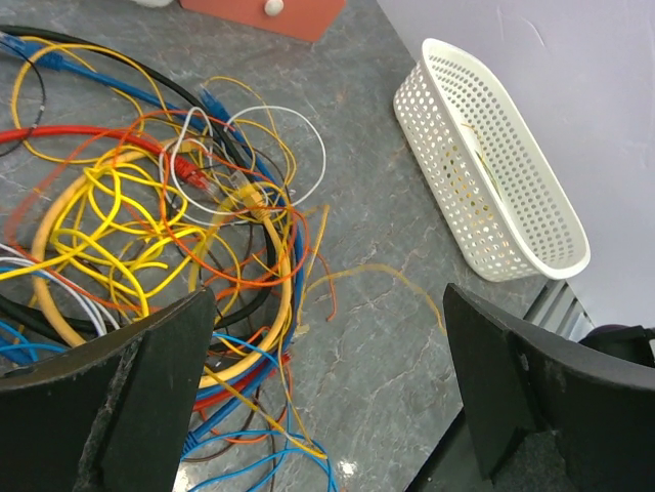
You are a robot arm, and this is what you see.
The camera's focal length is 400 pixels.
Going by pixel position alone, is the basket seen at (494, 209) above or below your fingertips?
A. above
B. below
A. above
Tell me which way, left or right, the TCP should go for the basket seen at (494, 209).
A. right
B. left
A. right
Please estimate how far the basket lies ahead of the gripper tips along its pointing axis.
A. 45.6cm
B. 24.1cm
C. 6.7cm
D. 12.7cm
B. 24.1cm
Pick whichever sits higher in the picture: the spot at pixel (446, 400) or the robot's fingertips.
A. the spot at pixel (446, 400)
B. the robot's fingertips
B. the robot's fingertips
